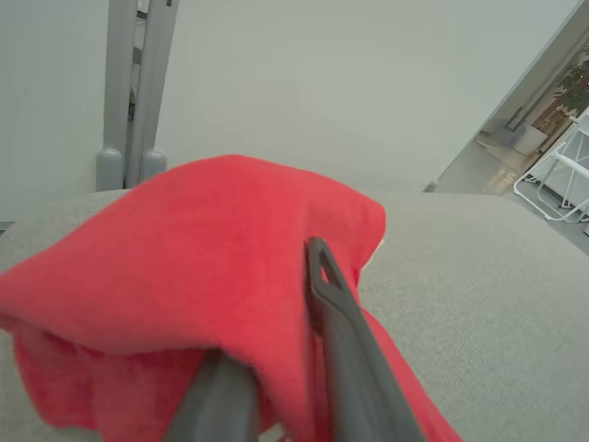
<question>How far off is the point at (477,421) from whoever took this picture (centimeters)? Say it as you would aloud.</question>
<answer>Twenty-two centimetres</answer>
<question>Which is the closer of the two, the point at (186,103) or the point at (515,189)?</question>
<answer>The point at (186,103)</answer>
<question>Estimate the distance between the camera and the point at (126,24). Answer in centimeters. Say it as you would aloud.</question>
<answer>Thirty-nine centimetres</answer>
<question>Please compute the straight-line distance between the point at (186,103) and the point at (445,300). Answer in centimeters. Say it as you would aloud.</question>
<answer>Forty-eight centimetres</answer>
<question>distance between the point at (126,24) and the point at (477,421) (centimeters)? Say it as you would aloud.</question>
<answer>Fifty-seven centimetres</answer>
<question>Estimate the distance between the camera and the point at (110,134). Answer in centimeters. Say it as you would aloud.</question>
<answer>Forty-eight centimetres</answer>
